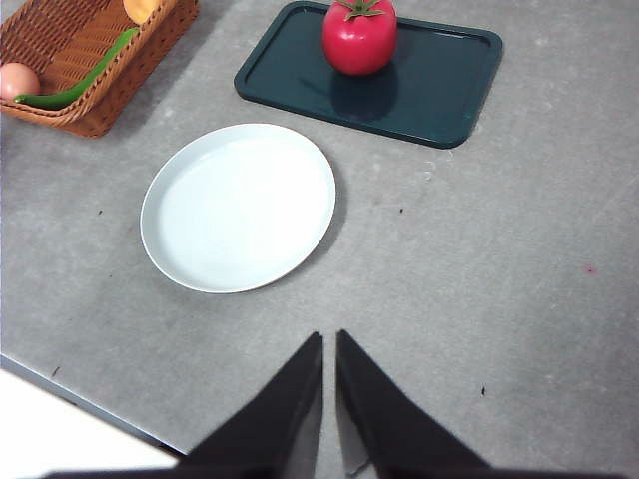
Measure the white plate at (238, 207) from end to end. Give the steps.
Actual size ≈ 18.5 cm
Endpoints: (148, 253), (328, 163)
Apparent size = sqrt((328 - 148)^2 + (253 - 163)^2) = 201 px
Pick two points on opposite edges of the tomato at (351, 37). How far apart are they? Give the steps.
Actual size ≈ 7.4 cm
Endpoints: (321, 37), (395, 37)
Apparent size = 395 - 321 = 74 px
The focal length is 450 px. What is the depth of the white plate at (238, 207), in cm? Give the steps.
Distance = focal length * actual size / apparent size = 450 * 18.5 / 201 = 41.4 cm
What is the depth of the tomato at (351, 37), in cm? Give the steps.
Distance = focal length * actual size / apparent size = 450 * 7.4 / 74 = 45.0 cm
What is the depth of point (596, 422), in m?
0.312
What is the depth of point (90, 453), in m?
0.349
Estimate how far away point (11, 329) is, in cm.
40.9
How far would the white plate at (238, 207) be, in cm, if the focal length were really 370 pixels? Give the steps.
Distance = focal length * actual size / apparent size = 370 * 18.5 / 201 = 34.1 cm
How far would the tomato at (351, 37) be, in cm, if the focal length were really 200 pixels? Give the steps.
Distance = focal length * actual size / apparent size = 200 * 7.4 / 74 = 20.0 cm
